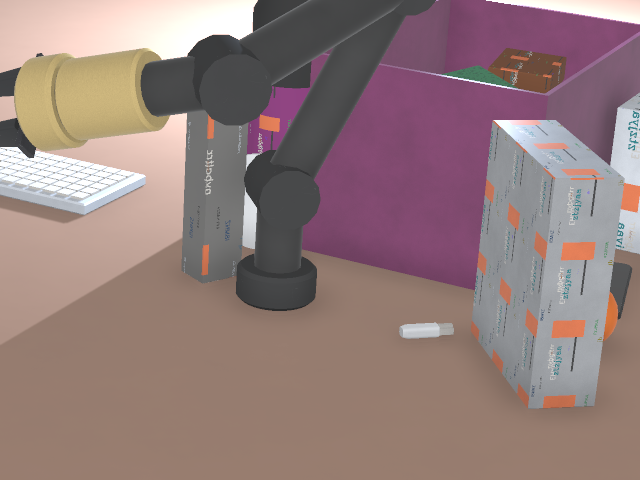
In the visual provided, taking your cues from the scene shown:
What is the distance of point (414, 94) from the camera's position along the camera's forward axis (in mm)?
1686

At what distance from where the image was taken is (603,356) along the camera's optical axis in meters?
1.58

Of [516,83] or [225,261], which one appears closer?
[225,261]

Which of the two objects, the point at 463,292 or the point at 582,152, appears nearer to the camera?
the point at 582,152

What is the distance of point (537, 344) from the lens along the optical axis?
4.733 feet

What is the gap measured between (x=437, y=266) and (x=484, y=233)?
167 millimetres

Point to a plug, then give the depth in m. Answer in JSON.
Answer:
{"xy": [425, 330], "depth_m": 1.591}

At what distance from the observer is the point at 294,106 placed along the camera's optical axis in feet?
6.04

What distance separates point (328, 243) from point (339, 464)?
1.547ft

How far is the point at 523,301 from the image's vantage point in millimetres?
1470

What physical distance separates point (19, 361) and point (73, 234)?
0.33 metres

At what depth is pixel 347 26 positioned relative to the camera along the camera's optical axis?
4.853 ft

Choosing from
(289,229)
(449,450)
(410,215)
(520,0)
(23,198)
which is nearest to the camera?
(449,450)

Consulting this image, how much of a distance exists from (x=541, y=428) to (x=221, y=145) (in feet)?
1.46

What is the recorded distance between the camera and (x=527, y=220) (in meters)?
1.46

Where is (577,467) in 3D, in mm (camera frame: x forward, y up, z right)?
(1368, -189, 213)

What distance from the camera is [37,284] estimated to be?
166.2cm

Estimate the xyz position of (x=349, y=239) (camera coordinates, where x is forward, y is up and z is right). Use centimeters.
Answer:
(177.0, 0.1, 3.2)
